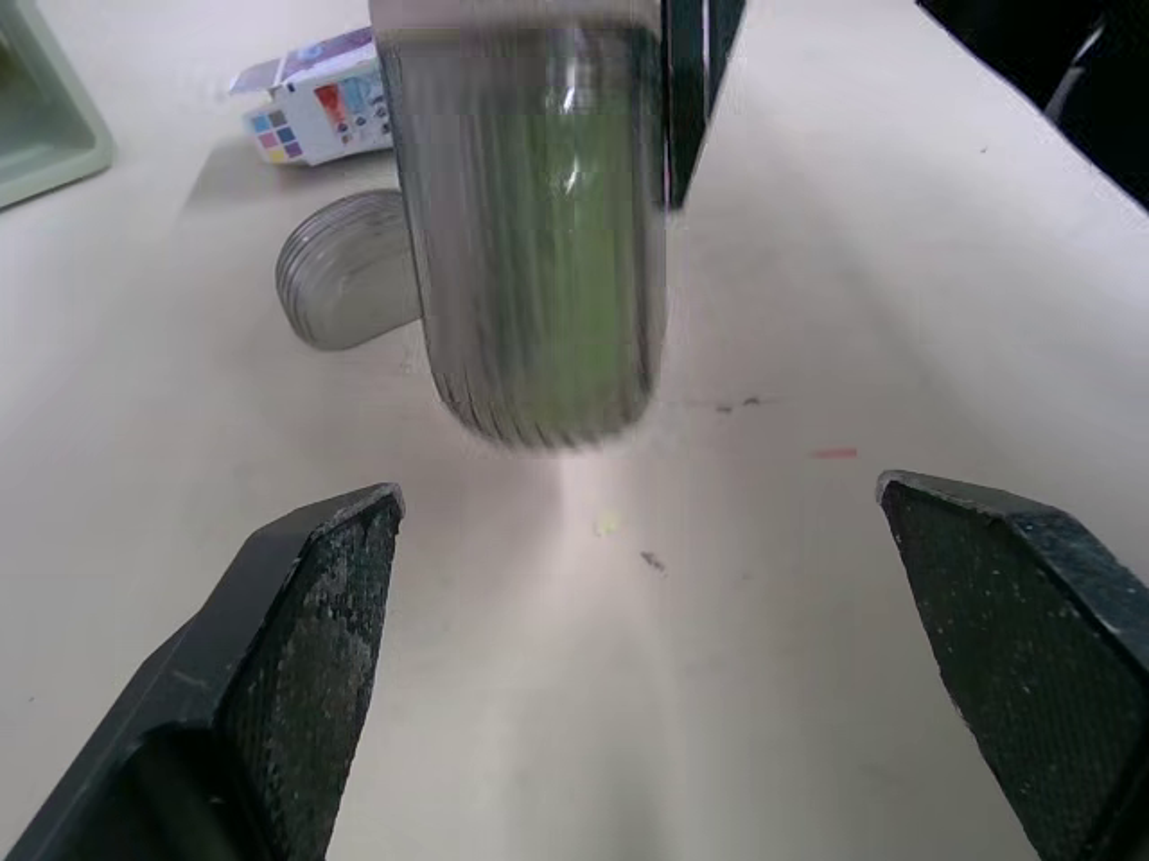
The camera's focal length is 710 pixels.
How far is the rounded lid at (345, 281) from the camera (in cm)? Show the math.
True size ≈ 4.9 cm
Edge pixels: (332, 204), (356, 345)
Apparent size = √((356 − 332)² + (345 − 204)²) = 143 px
Distance from the camera = focal length × true size ÷ apparent size = 710 × 4.9 ÷ 143 = 24.3 cm
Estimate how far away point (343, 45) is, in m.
0.32
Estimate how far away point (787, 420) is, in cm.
19.0
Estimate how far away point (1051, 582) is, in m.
0.07
